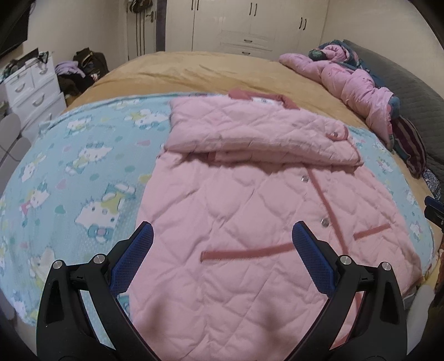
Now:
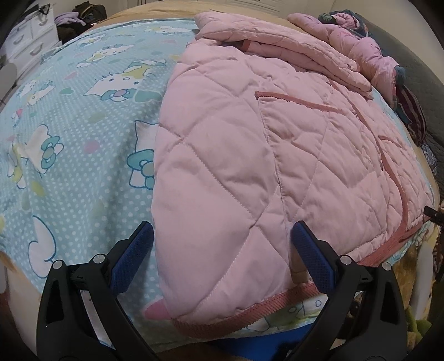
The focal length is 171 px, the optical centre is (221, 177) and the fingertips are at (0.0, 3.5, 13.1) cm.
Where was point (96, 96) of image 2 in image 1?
[84, 229]
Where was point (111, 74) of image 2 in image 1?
[93, 199]
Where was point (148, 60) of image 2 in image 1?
[121, 183]
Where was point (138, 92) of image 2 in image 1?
[114, 234]
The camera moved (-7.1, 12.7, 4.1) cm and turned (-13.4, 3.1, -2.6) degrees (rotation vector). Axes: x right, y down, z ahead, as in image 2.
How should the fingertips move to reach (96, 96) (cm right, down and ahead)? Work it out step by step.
Same point in image 1: (84, 229)
Lens distortion: too large to triangulate
Depth by eye ~ 15.2 cm
Right of the camera ~ -15.7 cm
Down from the camera ~ -10.0 cm
Offset = (right, down, depth) - fingertips = (-15.7, -10.0, 15.2) - (0.0, 3.5, 13.1) = (-15.7, -13.5, 2.1) cm
Between the fingers? no
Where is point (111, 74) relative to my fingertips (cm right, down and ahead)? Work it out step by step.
Same point in image 1: (93, 199)
Lens distortion: too large to triangulate
Depth by eye ~ 17.8 cm
Right of the camera ~ -16.2 cm
Down from the camera ~ -15.1 cm
Offset = (right, down, depth) - fingertips = (-16.2, -15.1, 17.8) - (0.0, 3.5, 13.1) = (-16.2, -18.6, 4.7) cm
Between the fingers? no
